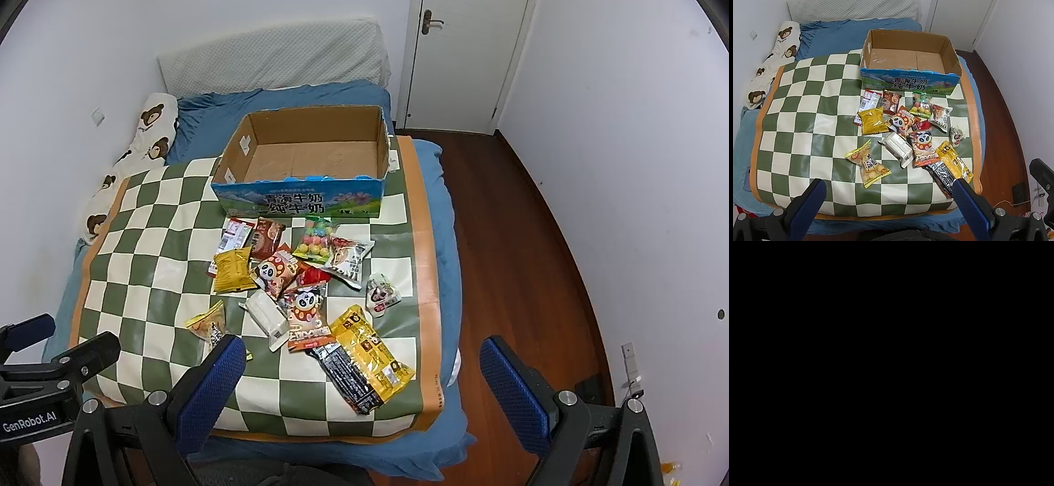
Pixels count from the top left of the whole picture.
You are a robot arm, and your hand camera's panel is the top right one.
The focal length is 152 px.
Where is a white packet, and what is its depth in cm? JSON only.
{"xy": [897, 146], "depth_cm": 33.8}
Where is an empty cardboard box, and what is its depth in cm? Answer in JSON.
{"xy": [910, 85], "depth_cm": 39.6}
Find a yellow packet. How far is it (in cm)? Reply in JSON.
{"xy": [873, 121], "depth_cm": 36.2}
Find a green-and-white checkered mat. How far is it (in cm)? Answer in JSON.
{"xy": [809, 125], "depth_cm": 33.7}
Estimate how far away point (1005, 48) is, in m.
1.215
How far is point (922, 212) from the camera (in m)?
0.320
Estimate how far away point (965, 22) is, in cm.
121.2
